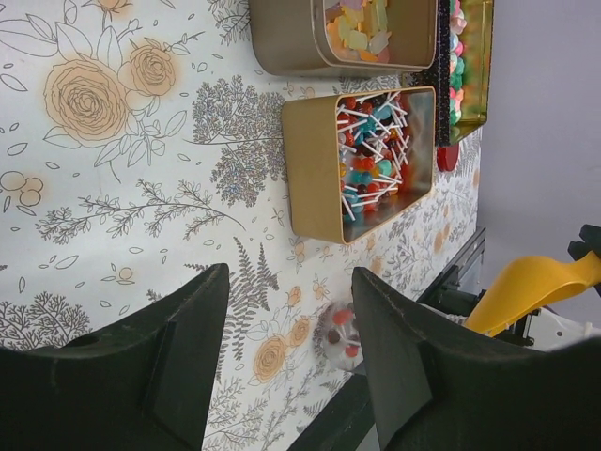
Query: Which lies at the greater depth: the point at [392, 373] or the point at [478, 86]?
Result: point at [478, 86]
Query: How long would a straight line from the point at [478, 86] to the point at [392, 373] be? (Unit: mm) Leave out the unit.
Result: 546
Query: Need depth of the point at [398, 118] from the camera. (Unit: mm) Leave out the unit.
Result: 391
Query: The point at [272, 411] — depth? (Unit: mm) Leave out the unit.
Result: 333
